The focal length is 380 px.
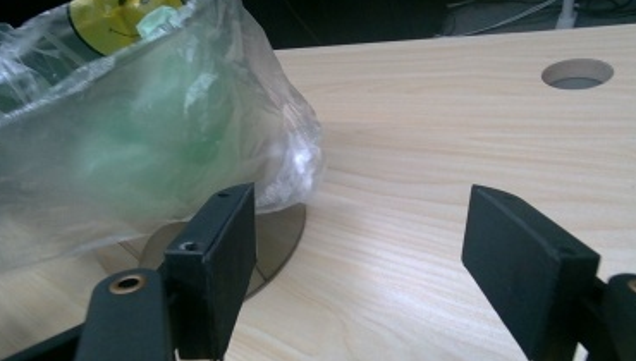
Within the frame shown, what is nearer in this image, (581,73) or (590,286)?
(590,286)

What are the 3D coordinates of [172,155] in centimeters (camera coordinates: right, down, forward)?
(-6.5, -1.1, 16.9)

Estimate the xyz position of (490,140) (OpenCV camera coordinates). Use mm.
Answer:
(130, -30, 277)

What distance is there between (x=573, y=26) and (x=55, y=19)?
76.81 inches

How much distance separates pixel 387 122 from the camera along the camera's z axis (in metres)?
0.336

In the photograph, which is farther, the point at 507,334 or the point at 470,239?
the point at 507,334

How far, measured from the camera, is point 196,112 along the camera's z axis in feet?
0.545

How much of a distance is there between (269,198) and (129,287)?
14.3cm

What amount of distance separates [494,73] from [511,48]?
47mm

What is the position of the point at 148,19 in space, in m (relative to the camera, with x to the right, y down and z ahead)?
(-0.112, -0.107, 0.249)

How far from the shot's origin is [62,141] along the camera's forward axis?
0.475 ft

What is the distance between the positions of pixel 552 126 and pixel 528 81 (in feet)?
0.219

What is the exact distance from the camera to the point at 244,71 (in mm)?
182

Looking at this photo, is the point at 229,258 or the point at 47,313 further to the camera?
the point at 47,313

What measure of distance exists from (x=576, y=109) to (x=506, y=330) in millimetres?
187

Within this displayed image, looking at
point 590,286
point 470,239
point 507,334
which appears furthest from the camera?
point 507,334

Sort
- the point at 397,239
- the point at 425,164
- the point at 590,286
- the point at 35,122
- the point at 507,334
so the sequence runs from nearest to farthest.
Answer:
the point at 590,286, the point at 35,122, the point at 507,334, the point at 397,239, the point at 425,164

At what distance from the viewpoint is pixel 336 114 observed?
37.5 cm

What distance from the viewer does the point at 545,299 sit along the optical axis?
0.228ft

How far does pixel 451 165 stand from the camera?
0.271 m

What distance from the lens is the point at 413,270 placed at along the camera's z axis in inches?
8.58

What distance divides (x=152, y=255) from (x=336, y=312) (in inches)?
6.66

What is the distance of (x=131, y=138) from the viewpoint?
0.156 metres
